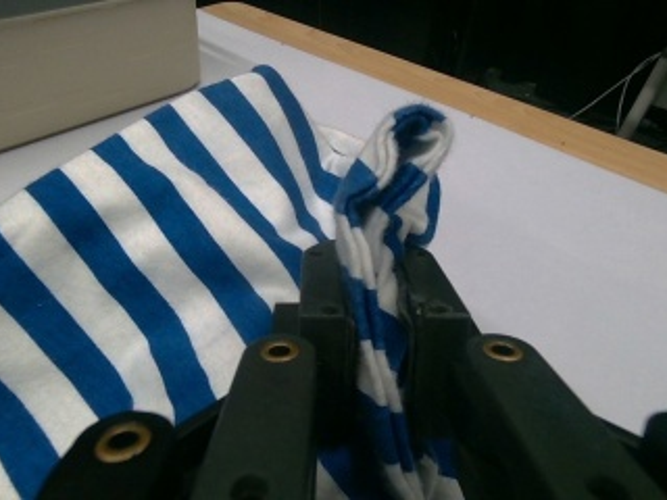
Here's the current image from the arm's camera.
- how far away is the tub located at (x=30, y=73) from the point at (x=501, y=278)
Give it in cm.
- ~28.6 cm.
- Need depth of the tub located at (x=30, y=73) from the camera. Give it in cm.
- ~25.9 cm.
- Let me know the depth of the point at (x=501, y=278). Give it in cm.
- ~22.2 cm.
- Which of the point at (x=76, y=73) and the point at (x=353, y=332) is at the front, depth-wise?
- The point at (x=353, y=332).
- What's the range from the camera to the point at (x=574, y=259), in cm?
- ~23.4 cm.
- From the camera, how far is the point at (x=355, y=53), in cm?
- ~47.3 cm.
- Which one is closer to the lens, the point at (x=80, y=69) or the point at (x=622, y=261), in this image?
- The point at (x=622, y=261).
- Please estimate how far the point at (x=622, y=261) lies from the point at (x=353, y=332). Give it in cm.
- ~21.3 cm.
